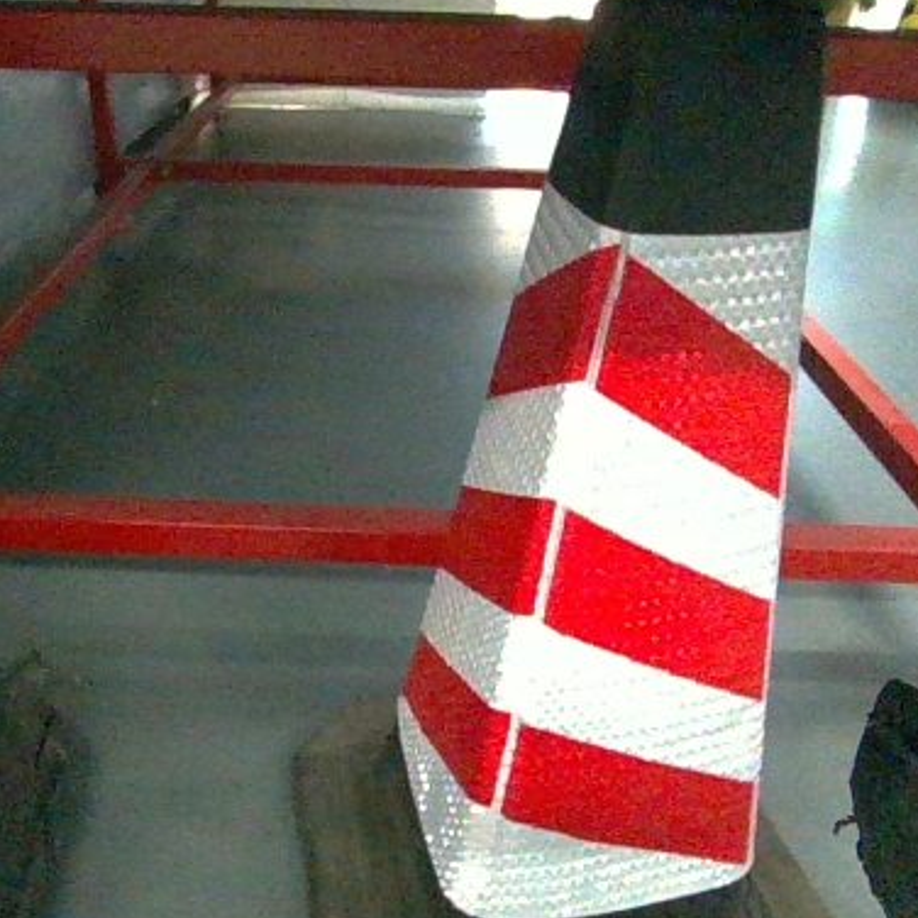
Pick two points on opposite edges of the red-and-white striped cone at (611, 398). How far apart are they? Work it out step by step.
Actual size: about 15.5 cm
Endpoints: (491, 388), (787, 415)
Apparent size = sqrt((787 - 491)^2 + (415 - 388)^2) = 297 px
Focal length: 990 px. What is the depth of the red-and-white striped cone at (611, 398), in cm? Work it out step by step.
Depth = focal length * actual size / apparent size = 990 * 15.5 / 297 = 51.7 cm
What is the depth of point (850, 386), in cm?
117.9
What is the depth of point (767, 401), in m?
0.487
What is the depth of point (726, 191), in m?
0.440
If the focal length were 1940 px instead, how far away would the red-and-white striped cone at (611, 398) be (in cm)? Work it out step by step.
Depth = focal length * actual size / apparent size = 1940 * 15.5 / 297 = 101.2 cm
